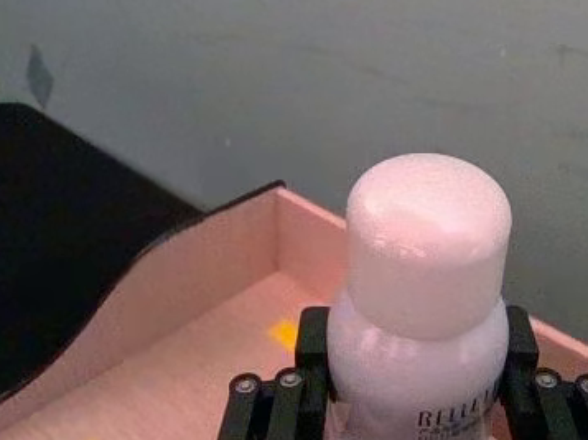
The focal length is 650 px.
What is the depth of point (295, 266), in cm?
35.8
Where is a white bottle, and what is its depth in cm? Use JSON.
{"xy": [417, 320], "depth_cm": 12.5}
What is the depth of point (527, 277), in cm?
37.7
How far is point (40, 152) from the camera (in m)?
0.664
